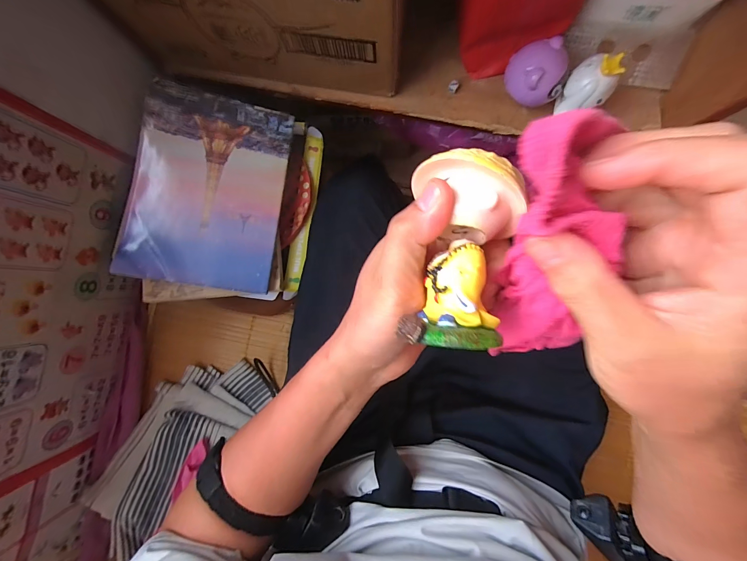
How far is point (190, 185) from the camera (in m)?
0.417
